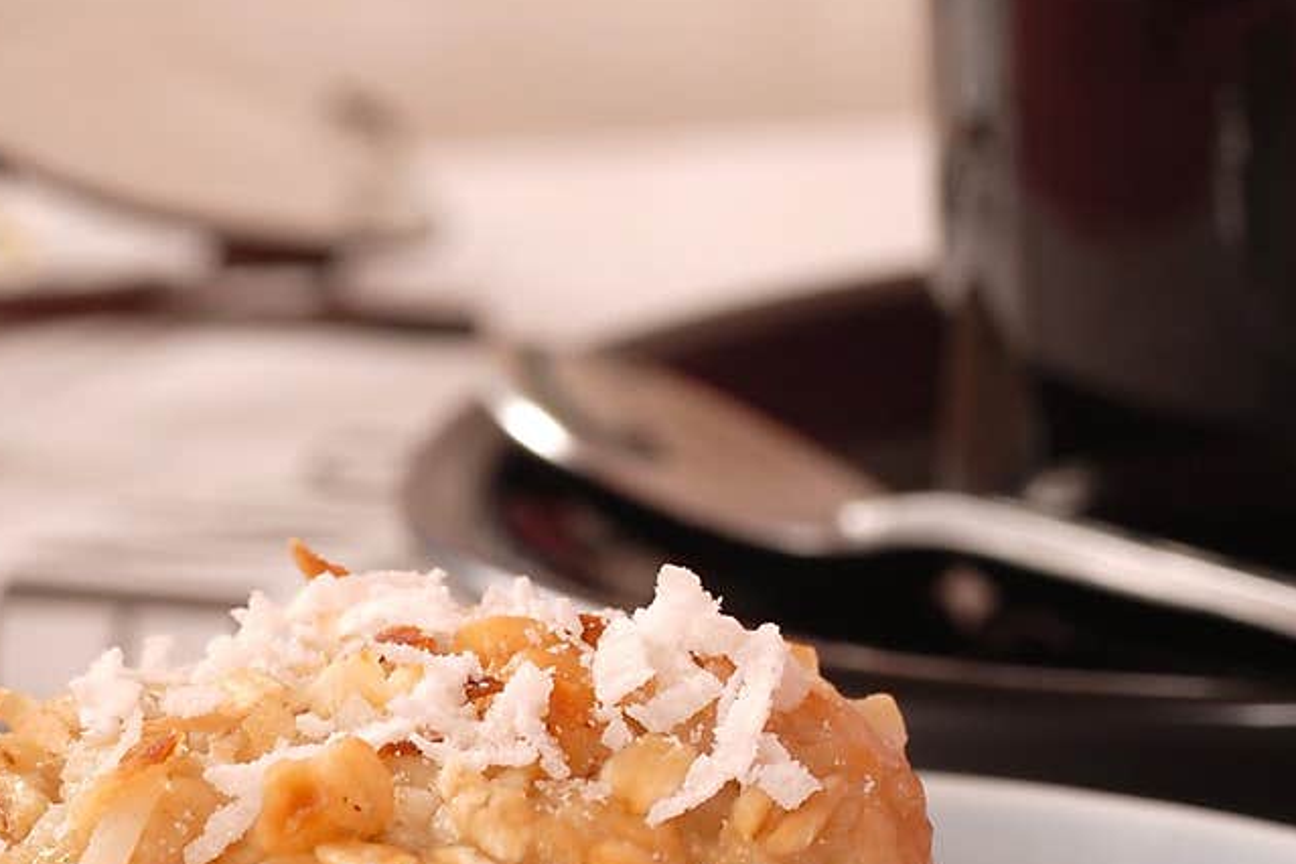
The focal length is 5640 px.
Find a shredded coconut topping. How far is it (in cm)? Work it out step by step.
Pixel: (449, 692)
Opposite edges: (80, 714), (808, 676)
Span in the image = √((808 − 80)² + (714 − 676)²) = 729 px
Real span ≈ 5.1 cm
Depth = focal length × real span / span in the image = 5640 × 5.1 / 729 = 39.5 cm
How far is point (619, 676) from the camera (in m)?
0.394
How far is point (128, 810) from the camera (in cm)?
38.5
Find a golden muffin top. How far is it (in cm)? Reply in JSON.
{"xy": [430, 789], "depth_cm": 38.9}
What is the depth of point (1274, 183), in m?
0.515
